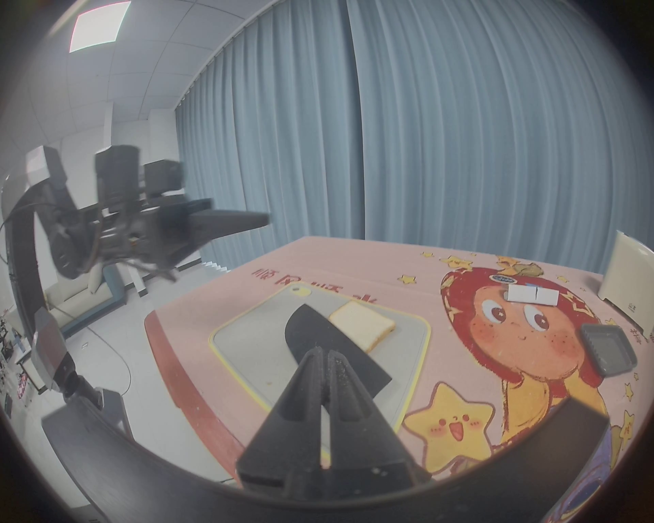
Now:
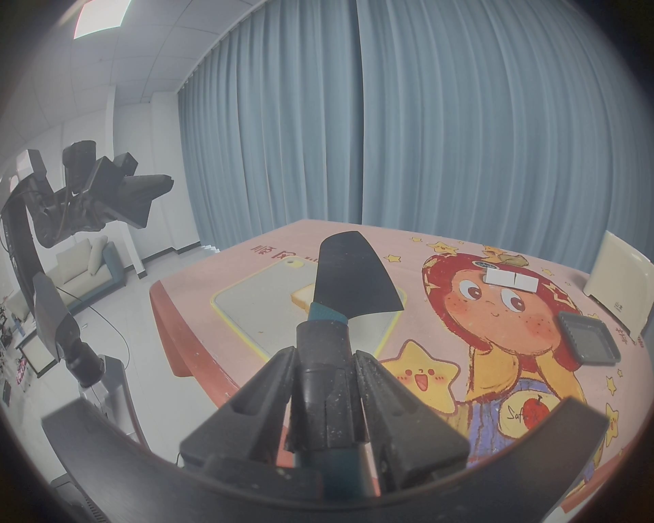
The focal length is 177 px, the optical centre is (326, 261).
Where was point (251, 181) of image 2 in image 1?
[250, 198]
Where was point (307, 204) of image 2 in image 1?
[308, 219]
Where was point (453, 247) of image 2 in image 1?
[467, 260]
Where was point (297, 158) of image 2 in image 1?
[296, 173]
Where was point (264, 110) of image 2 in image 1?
[261, 125]
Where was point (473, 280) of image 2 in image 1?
[495, 298]
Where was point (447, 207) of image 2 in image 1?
[451, 216]
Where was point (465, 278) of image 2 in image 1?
[486, 297]
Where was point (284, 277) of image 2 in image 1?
[290, 310]
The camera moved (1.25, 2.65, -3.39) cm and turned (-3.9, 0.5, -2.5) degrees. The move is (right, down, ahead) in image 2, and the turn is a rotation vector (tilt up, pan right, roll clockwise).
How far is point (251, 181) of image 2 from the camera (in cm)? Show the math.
Match in image 1: (250, 198)
Lens distortion: too large to triangulate
Depth ≈ 153.6 cm
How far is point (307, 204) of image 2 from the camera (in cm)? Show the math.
Match in image 1: (308, 219)
Lens distortion: small
With the camera's turn undone = (308, 219) rotated by (3.9, -0.5, 2.5) degrees = (308, 205)
Disparity in x = 308 - 307 = 1 px, too small to triangulate
Depth ≈ 131.4 cm
